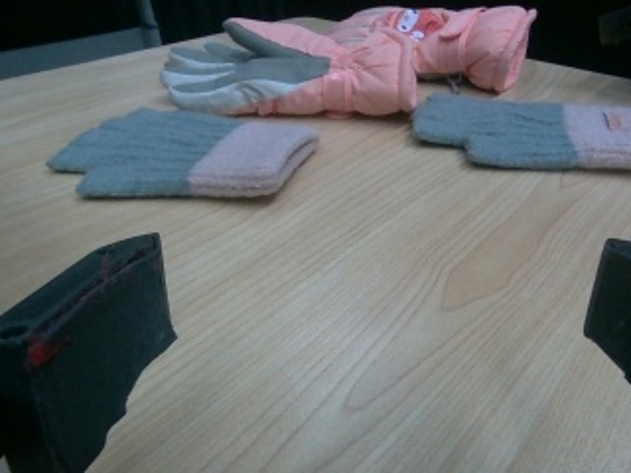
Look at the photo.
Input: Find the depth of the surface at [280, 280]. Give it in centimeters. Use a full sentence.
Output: The camera is separated from the surface at [280, 280] by 18.7 centimeters.
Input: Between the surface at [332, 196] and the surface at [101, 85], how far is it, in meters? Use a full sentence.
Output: Going straight from the surface at [101, 85] to the surface at [332, 196] covers 0.291 meters.
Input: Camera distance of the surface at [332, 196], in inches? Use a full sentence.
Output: Along the camera's viewing axis, the surface at [332, 196] is 9.5 inches out.
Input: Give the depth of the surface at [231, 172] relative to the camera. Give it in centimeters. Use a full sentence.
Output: In camera coordinates, the surface at [231, 172] has a depth of 23.9 centimeters.
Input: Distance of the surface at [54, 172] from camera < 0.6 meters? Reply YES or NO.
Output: YES
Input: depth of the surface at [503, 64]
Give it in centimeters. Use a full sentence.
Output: The surface at [503, 64] lies at roughly 33.2 centimeters from the camera.
